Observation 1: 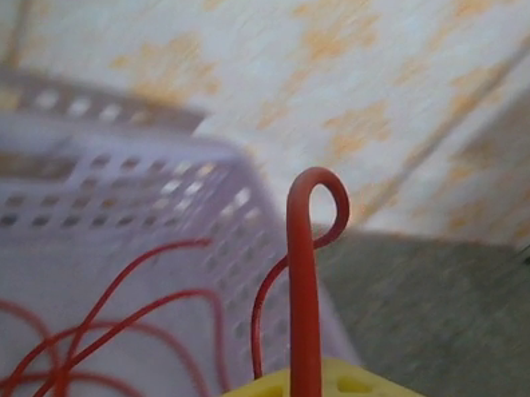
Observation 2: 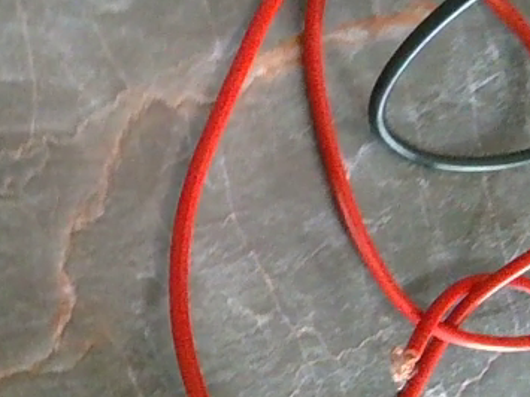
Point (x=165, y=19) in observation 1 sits 25.4cm from the camera.
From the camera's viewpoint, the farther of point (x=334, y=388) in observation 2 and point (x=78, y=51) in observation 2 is point (x=334, y=388) in observation 2.
